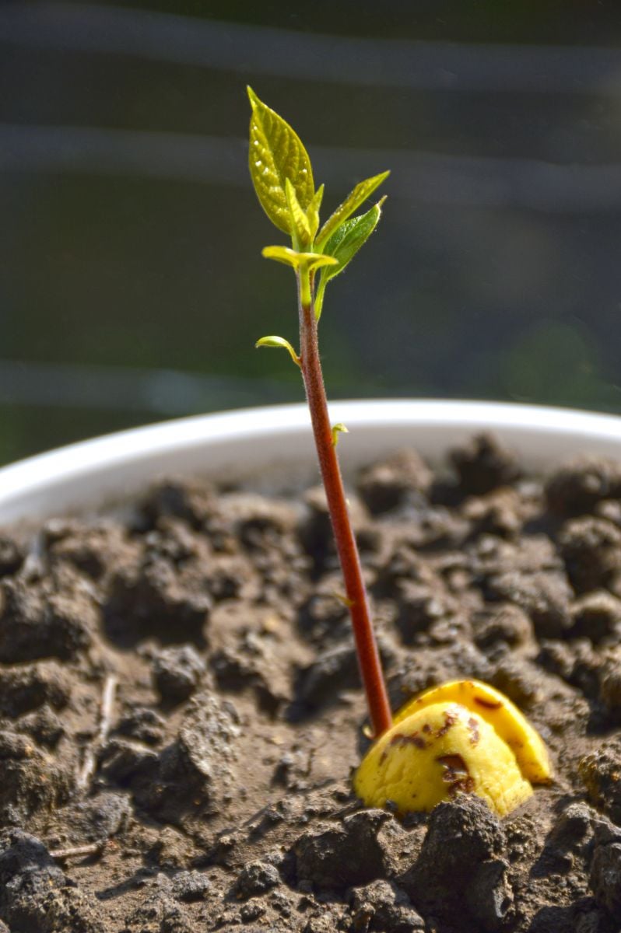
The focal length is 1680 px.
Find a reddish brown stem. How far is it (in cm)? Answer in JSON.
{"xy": [342, 524], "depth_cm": 34.8}
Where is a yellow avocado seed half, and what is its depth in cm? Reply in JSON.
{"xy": [454, 751], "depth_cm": 34.6}
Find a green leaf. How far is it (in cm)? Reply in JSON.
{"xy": [277, 164], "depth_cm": 33.3}
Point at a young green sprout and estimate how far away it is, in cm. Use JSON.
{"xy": [456, 709], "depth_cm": 35.0}
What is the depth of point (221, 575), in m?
0.456
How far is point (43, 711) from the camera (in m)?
0.387
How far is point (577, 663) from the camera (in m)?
0.396
